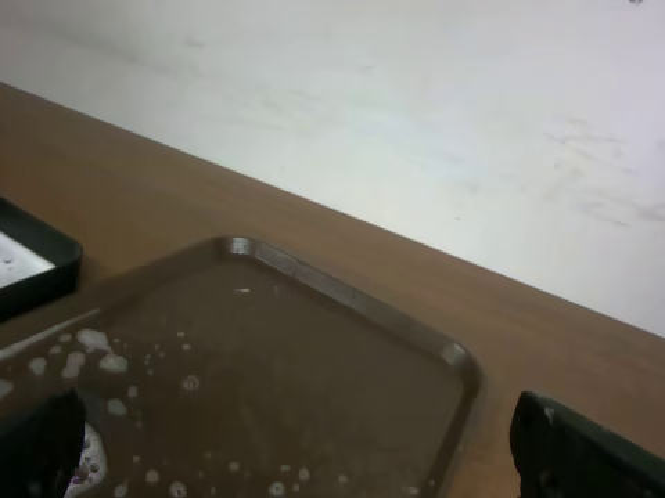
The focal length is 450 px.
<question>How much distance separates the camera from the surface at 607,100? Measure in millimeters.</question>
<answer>507 mm</answer>
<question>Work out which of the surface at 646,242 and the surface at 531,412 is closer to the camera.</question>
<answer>the surface at 531,412</answer>
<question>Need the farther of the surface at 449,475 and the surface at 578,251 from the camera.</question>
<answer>the surface at 578,251</answer>
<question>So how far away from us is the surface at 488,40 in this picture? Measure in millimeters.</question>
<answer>528 mm</answer>
